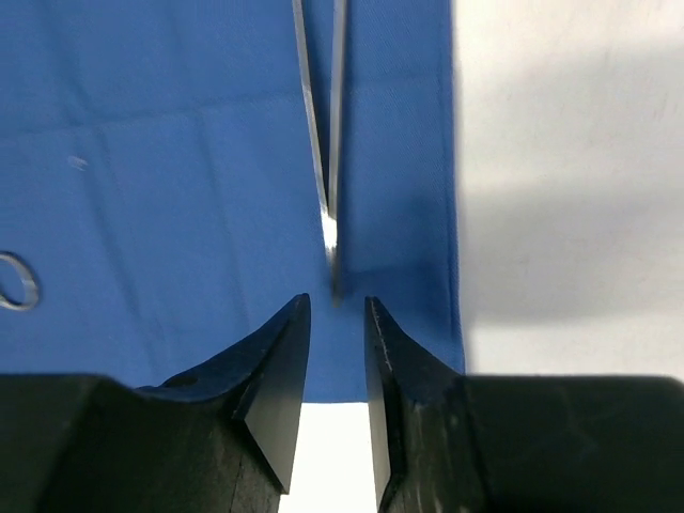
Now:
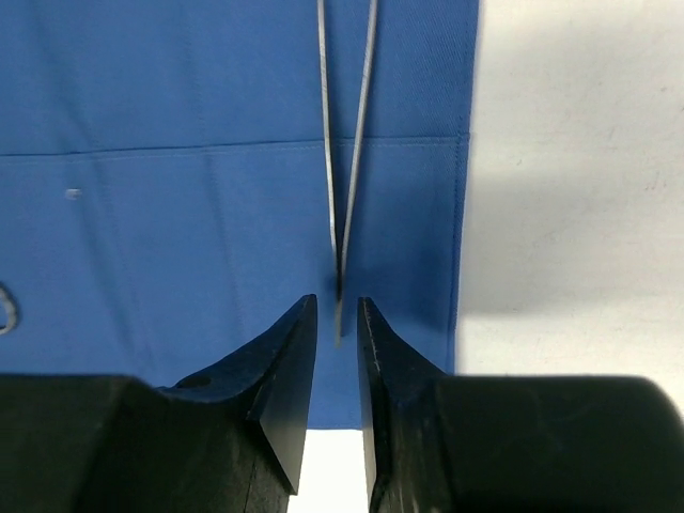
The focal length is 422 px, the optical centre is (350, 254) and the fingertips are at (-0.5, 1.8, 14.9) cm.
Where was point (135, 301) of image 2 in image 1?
[141, 272]
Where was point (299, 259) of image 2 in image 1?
[293, 220]
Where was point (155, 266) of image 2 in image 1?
[157, 234]
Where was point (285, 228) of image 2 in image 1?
[277, 188]
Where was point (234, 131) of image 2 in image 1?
[222, 90]
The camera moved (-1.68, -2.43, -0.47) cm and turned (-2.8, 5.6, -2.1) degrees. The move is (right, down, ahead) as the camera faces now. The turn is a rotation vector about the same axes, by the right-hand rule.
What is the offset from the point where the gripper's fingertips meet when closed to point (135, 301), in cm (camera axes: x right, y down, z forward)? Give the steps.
In image 1: (141, 272)
Lens distortion: small
Without the rotation = (141, 272) rotated by (2.8, -5.6, 2.1) degrees = (87, 243)
Disparity in y = 243 - 301 = -58 px
Pixels from centre = 243 - 254 = -11 px
Depth = (focal length * move down - pixels from centre * move ahead) / disparity = (422 * (-2.43) - (-11) * (-0.47)) / (-58) = (-1025.46 - 5.17) / (-58) = -1030.63 / (-58) = 17.8 cm
Right of the camera = (x - centre x) * depth / focal length = (135 - 350) * 17.8 / 422 = -9.1 cm
Down from the camera = (y - centre y) * depth / focal length = (301 - 254) * 17.8 / 422 = 2.0 cm
Offset = (right, down, depth) - fingertips = (-9.1, 2.0, 17.8) - (-0.5, 1.8, 14.9) = (-8.6, 0.2, 2.9) cm
Is that point where the fingertips would close? no
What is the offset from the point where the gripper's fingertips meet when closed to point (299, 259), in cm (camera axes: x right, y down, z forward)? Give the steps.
In image 1: (293, 220)
Lens distortion: small
Without the rotation = (293, 220) rotated by (2.8, -5.6, 2.1) degrees = (252, 195)
Disparity in y = 195 - 259 = -64 px
Pixels from centre = 195 - 254 = -59 px
Depth = (focal length * move down - pixels from centre * move ahead) / disparity = (422 * (-2.43) - (-59) * (-0.47)) / (-64) = (-1025.46 - 27.73) / (-64) = -1053.19 / (-64) = 16.5 cm
Right of the camera = (x - centre x) * depth / focal length = (299 - 350) * 16.5 / 422 = -2.0 cm
Down from the camera = (y - centre y) * depth / focal length = (259 - 254) * 16.5 / 422 = 0.2 cm
Offset = (right, down, depth) - fingertips = (-2.0, 0.2, 16.5) - (-0.5, 1.8, 14.9) = (-1.5, -1.6, 1.6) cm
Is that point where the fingertips would close? no
